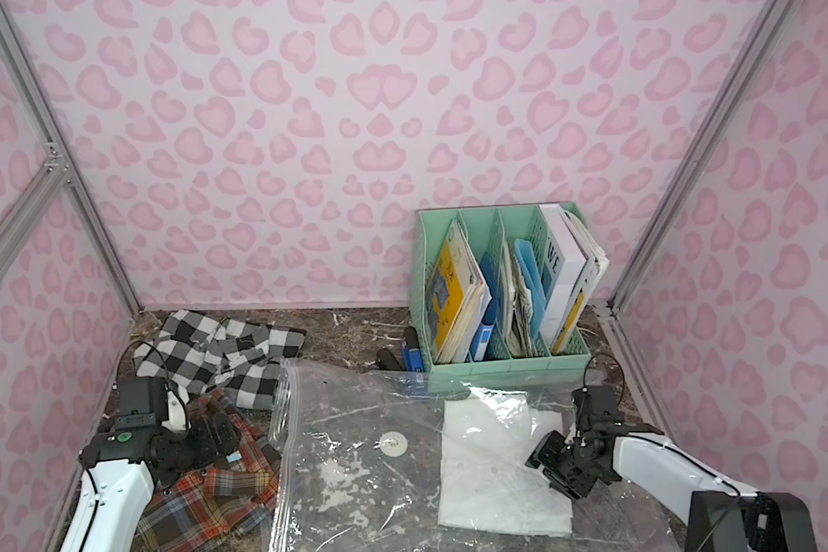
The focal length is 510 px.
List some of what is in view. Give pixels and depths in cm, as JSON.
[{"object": "blue folder", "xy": [529, 273], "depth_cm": 94.6}, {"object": "green desk file organizer", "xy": [493, 292], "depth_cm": 89.4}, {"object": "white book", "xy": [563, 300], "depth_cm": 101.1}, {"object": "yellow book", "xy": [458, 294], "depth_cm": 95.7}]
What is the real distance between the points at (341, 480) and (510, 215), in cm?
63.9
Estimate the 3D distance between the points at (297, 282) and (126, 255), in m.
0.394
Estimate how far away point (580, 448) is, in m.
0.767
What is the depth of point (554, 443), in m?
0.851
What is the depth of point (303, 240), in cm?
112.9
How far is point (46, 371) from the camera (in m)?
0.943
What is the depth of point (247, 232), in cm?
111.4
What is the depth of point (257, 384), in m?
1.055
